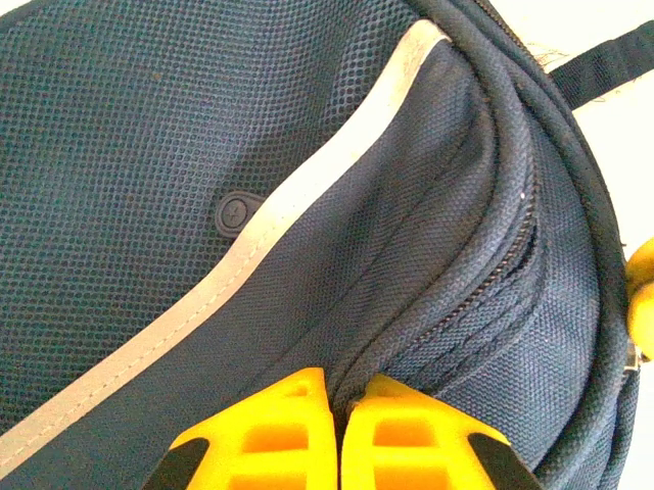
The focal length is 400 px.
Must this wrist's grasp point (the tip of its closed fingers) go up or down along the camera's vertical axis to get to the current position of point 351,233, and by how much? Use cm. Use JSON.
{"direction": "up", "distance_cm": 3.8}

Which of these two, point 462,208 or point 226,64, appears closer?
point 462,208

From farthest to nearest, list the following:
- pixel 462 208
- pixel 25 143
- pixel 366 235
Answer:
pixel 25 143
pixel 366 235
pixel 462 208

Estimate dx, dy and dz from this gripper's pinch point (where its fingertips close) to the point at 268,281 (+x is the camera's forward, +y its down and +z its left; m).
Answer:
(0.020, -0.024, 0.020)

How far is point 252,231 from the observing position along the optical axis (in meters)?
0.116

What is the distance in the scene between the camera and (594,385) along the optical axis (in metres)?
0.090

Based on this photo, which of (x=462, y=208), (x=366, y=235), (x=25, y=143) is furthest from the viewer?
(x=25, y=143)

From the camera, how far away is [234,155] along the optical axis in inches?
4.91

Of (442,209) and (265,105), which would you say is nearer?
(442,209)

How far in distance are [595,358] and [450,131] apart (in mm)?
63

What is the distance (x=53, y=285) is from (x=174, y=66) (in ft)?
0.254

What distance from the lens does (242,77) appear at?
0.416 ft

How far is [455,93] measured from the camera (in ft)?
0.290

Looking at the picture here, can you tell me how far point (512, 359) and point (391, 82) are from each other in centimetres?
7.2

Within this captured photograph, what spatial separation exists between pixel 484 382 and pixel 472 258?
0.030m

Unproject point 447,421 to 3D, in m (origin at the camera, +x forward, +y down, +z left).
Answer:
(0.067, 0.030, -0.020)

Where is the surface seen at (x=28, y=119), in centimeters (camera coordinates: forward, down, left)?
(12.2, -3.9, 9.4)

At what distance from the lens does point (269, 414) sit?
71mm

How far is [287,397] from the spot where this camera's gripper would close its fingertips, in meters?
0.020

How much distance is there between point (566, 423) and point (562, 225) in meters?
0.046

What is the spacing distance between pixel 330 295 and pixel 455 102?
0.055 metres

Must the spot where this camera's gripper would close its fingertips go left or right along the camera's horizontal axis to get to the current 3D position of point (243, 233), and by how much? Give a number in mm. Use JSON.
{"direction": "left", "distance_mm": 27}

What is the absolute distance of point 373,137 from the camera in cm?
10.2

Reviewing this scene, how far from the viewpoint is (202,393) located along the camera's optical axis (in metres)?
0.116

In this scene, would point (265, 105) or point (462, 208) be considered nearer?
point (462, 208)

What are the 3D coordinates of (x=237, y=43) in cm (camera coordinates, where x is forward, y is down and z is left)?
(12.7, -6.5, 3.0)

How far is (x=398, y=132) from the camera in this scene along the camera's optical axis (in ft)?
0.322
